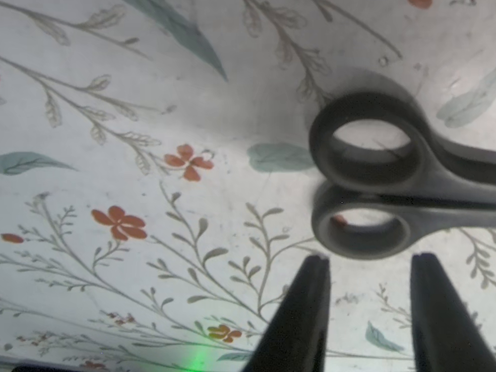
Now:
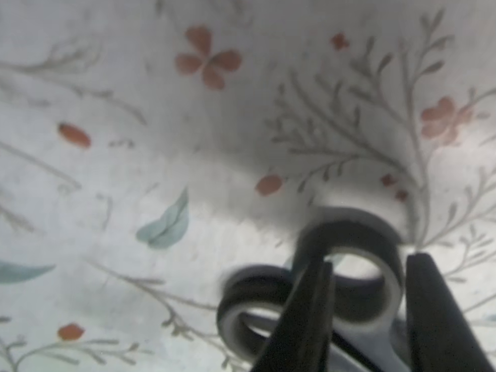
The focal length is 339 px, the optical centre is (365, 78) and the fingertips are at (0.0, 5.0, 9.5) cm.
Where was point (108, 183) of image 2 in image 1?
[431, 52]
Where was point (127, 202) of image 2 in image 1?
[442, 72]
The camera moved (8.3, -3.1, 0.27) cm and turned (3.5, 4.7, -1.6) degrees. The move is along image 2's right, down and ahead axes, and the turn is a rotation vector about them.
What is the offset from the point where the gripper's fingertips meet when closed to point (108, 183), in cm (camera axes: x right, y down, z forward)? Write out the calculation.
Same point in image 1: (431, 52)
Lens distortion: small
With the camera's turn undone = (431, 52) rotated by (-3.5, -4.7, 1.6) degrees = (403, 74)
Disparity in x = 403 - 108 = 295 px
Pixels from centre = 403 - 365 = 38 px
Depth = (focal length * move right - pixels from centre * move ahead) / disparity = (339 * 8.3 - 38 * 0.27) / 295 = (2813.7 - 10.26) / 295 = 2803.44 / 295 = 9.5 cm
Right of the camera ≈ -7.2 cm
Down from the camera ≈ 2.7 cm
From the fingertips = (right, down, depth) - fingertips = (-7.2, 2.7, 9.5) - (0.0, 5.0, 9.5) = (-7.2, -2.3, 0.0) cm
Would closing now pinch that exact spot? no
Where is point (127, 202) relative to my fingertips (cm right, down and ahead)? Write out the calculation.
Same point in image 1: (442, 72)
Lens distortion: small
With the camera's turn undone = (442, 72) rotated by (-3.5, -4.7, 1.6) degrees = (413, 94)
Disparity in x = 413 - 127 = 286 px
Pixels from centre = 413 - 365 = 48 px
Depth = (focal length * move right - pixels from centre * move ahead) / disparity = (339 * 8.3 - 48 * 0.27) / 286 = (2813.7 - 12.96) / 286 = 2800.74 / 286 = 9.8 cm
Right of the camera ≈ -6.9 cm
Down from the camera ≈ 3.4 cm
From the fingertips = (right, down, depth) - fingertips = (-6.9, 3.4, 9.8) - (0.0, 5.0, 9.5) = (-6.9, -1.6, 0.3) cm
Would closing now pinch that exact spot? no
